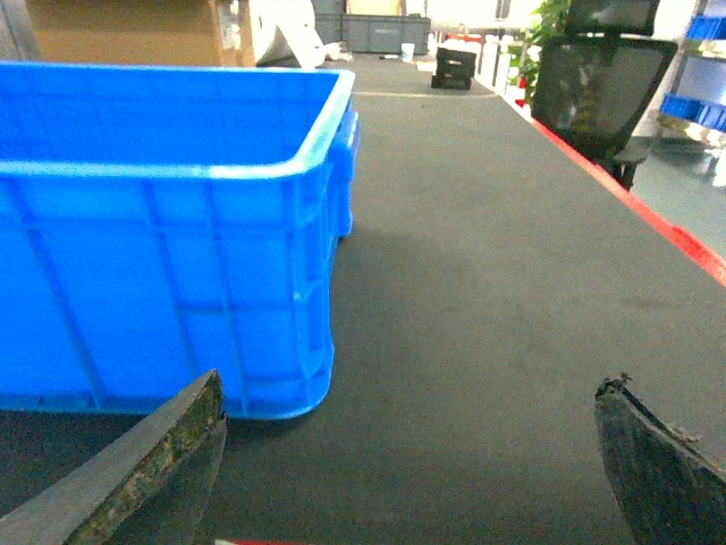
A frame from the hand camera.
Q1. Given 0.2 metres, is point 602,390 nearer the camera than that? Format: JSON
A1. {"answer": true}

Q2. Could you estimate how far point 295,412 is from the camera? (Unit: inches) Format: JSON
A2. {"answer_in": 11.4}

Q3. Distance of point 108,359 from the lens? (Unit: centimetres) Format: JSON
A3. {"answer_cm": 26.8}

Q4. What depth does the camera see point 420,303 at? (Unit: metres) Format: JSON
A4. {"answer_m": 0.417}

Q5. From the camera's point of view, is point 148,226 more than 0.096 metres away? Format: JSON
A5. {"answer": true}

